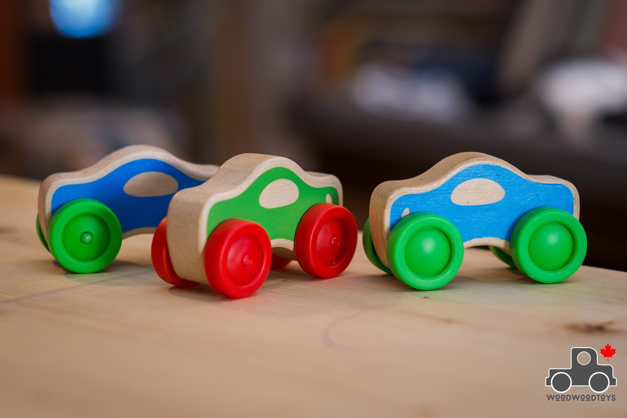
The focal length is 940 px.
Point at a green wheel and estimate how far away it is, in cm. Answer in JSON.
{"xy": [425, 250], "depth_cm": 39.6}
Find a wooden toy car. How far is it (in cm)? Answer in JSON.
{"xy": [474, 218], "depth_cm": 41.0}
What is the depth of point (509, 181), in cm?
41.2
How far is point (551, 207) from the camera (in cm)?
41.4
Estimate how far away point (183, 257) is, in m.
0.382
